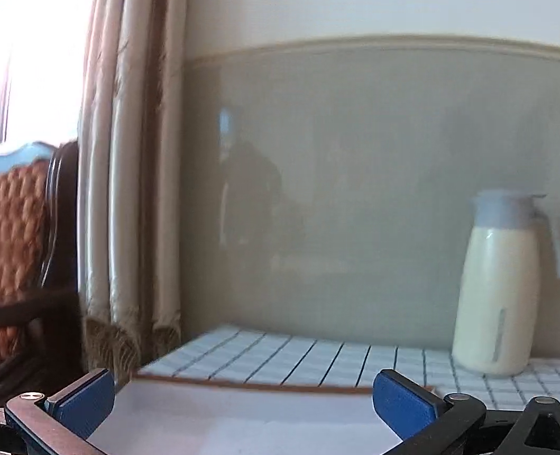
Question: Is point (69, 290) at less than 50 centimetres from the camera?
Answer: no

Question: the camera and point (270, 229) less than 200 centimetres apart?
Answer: yes

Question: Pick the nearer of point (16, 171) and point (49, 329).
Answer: point (49, 329)

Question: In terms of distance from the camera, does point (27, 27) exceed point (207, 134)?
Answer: yes

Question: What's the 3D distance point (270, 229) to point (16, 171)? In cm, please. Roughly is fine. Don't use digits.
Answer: sixty-five centimetres

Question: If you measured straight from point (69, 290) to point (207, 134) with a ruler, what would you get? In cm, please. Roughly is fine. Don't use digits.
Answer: forty-three centimetres

